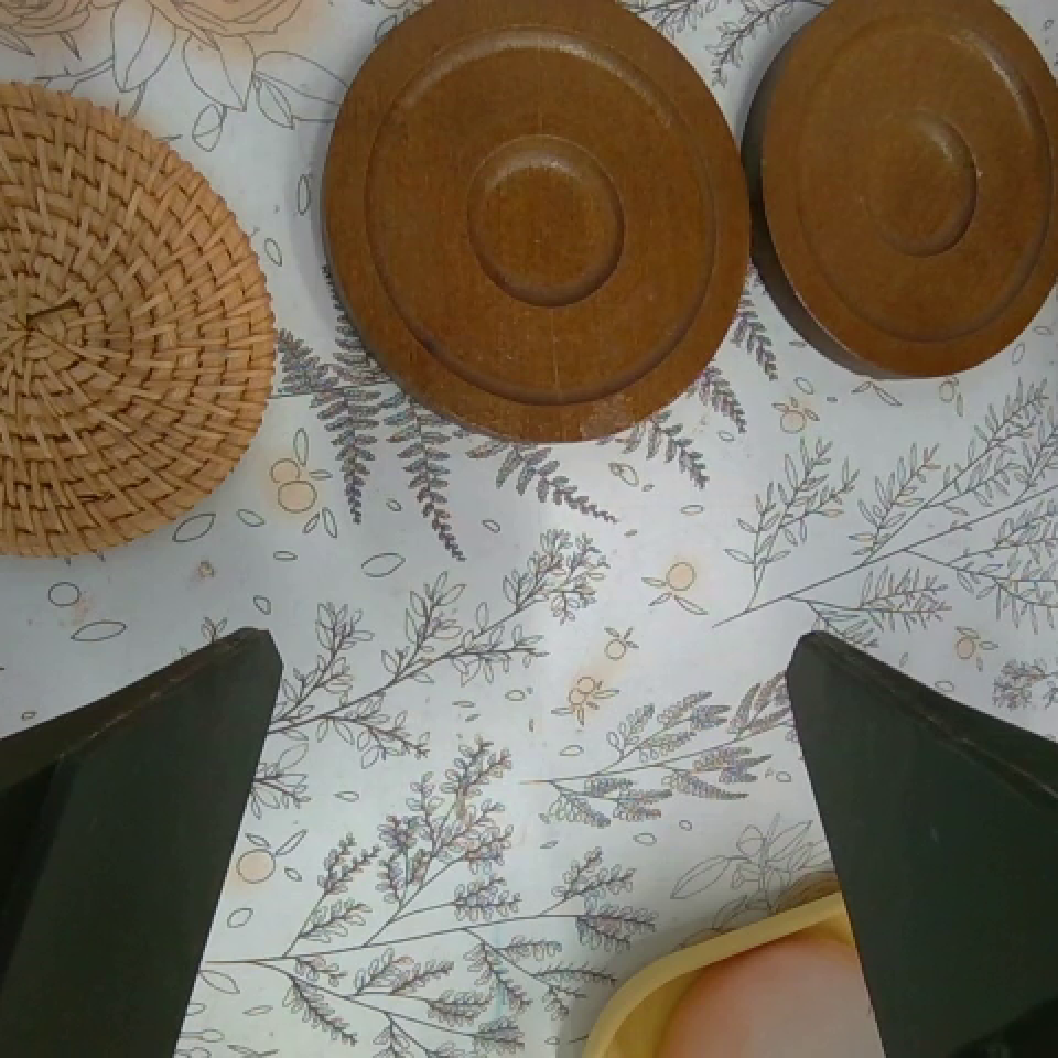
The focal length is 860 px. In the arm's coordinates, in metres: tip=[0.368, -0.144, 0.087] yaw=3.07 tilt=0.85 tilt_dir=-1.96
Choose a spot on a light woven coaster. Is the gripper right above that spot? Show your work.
Light woven coaster: at (42, 309)
Going straight down, the gripper lands at: (438, 590)
Error right in the image ≈ -0.086 m
Error up in the image ≈ 0.065 m
Image right, in the arm's axes = (cos(yaw), sin(yaw)) = (cos(3.07), sin(3.07)) = (-0.997, 0.072)
Image up, in the arm's axes = (-sin(yaw), cos(yaw)) = (-0.072, -0.997)
Move = error right * image right + error up * image up = -0.086 * (-0.997, 0.072) + 0.065 * (-0.072, -0.997) = (0.081, -0.071) m
Target = tip + move = (0.368, -0.144) + (0.081, -0.071) = (0.449, -0.215) m
Distance to move = sqrt(0.081^2 + (-0.071)^2) = 0.108 m
Lined up (within 0.02 m)? 0.108 >= 0.02, so no
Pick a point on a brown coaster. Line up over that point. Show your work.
Brown coaster: at (536, 210)
Going straight down, the gripper lands at: (438, 590)
Error right in the image ≈ 0.023 m
Error up in the image ≈ 0.094 m
Image right, in the arm's axes = (cos(yaw), sin(yaw)) = (cos(3.07), sin(3.07)) = (-0.997, 0.072)
Image up, in the arm's axes = (-sin(yaw), cos(yaw)) = (-0.072, -0.997)
Move = error right * image right + error up * image up = 0.023 * (-0.997, 0.072) + 0.094 * (-0.072, -0.997) = (-0.030, -0.092) m
Target = tip + move = (0.368, -0.144) + (-0.030, -0.092) = (0.338, -0.236) m
Distance to move = sqrt((-0.030)^2 + (-0.092)^2) = 0.097 m
Lined up before moving (within 0.02 m)? 0.097 >= 0.02, so no
